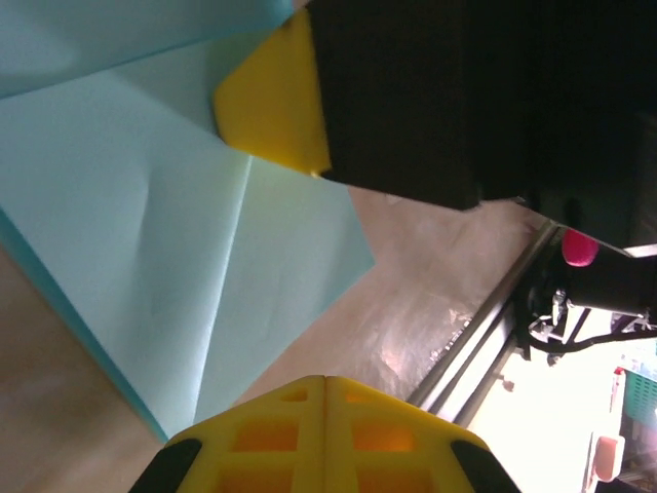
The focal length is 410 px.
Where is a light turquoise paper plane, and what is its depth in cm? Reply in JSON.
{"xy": [188, 256], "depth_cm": 11.0}
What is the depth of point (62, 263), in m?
0.089
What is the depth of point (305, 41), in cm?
8.2
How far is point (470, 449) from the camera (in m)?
0.061
